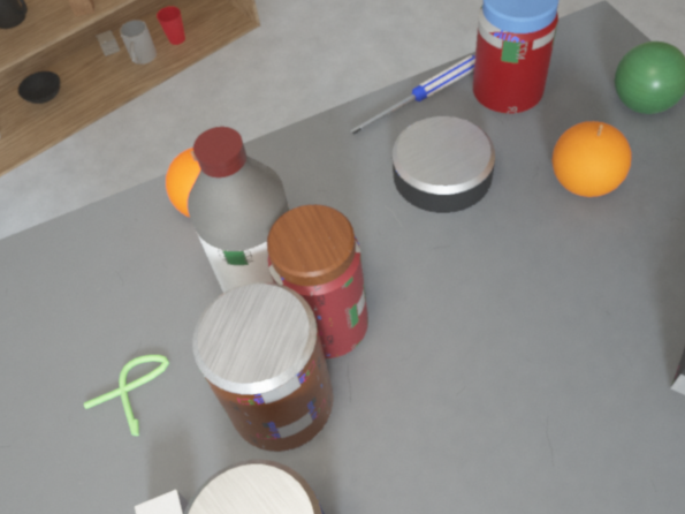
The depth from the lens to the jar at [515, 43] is 22.6 inches.
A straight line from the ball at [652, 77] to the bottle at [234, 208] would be 14.8 inches long.
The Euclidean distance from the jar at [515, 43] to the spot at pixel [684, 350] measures 10.7 inches.
